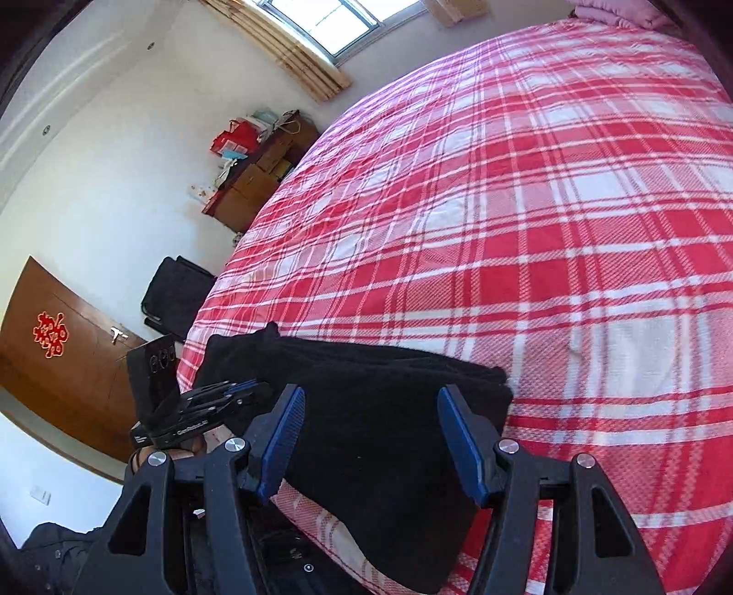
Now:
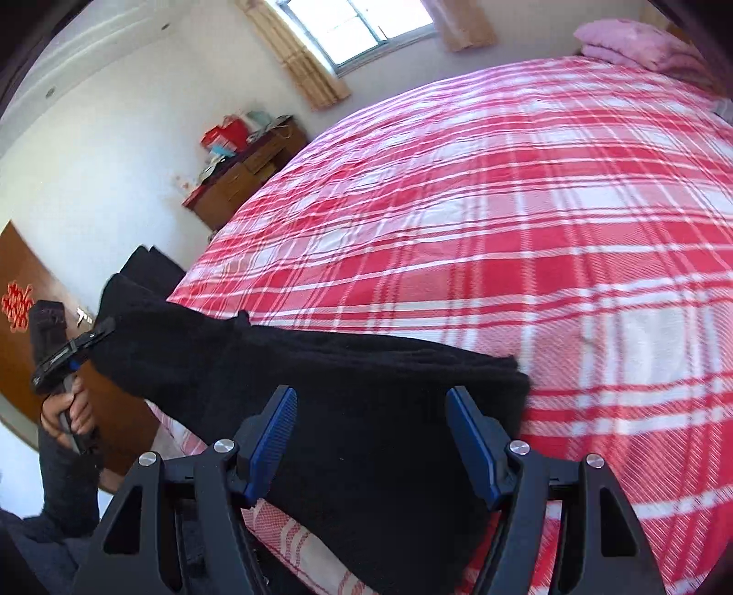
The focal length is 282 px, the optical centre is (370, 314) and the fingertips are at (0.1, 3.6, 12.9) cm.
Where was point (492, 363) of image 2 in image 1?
[485, 373]
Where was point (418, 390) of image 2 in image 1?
[417, 392]
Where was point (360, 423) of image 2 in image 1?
[372, 428]
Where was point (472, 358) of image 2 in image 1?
[468, 368]
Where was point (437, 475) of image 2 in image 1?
[434, 473]
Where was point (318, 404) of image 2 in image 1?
[333, 405]
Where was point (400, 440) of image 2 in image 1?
[404, 443]
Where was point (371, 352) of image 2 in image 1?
[383, 359]
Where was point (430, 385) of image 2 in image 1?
[428, 389]
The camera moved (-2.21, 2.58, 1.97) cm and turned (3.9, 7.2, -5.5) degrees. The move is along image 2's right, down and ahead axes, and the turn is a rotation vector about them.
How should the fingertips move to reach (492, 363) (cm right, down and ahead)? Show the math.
In image 1: (485, 373)
Lens distortion: small
Without the rotation = (485, 373) rotated by (-3.9, -7.2, 5.5) degrees = (440, 399)
Parallax in x = 440 − 492 = -52 px
Pixels from centre = 440 − 370 = 70 px
Depth = (focal length × move right − pixels from centre × move ahead) / parallax = (282 × (-2.21) − 70 × 1.97) / (-52) = (-623.22 − 137.9) / (-52) = -761.12 / (-52) = 14.6 cm
Right of the camera ≈ 6.9 cm
Down from the camera ≈ 2.7 cm
From the fingertips = (right, down, depth) − fingertips = (6.9, 2.7, 14.6) − (0.1, 3.6, 12.9) = (6.8, -0.9, 1.7) cm
Is that point where the fingertips would close? no
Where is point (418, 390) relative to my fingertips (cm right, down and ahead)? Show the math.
In image 1: (417, 392)
Lens distortion: small
Without the rotation = (417, 392) rotated by (-3.9, -7.2, 5.5) degrees = (373, 415)
Parallax in x = 373 − 418 = -45 px
Pixels from centre = 373 − 370 = 3 px
Depth = (focal length × move right − pixels from centre × move ahead) / parallax = (282 × (-2.21) − 3 × 1.97) / (-45) = (-623.22 − 5.91) / (-45) = -629.13 / (-45) = 14.0 cm
Right of the camera ≈ 2.5 cm
Down from the camera ≈ 3.9 cm
From the fingertips = (right, down, depth) − fingertips = (2.5, 3.9, 14.0) − (0.1, 3.6, 12.9) = (2.4, 0.3, 1.1) cm
Is that point where the fingertips would close? maybe
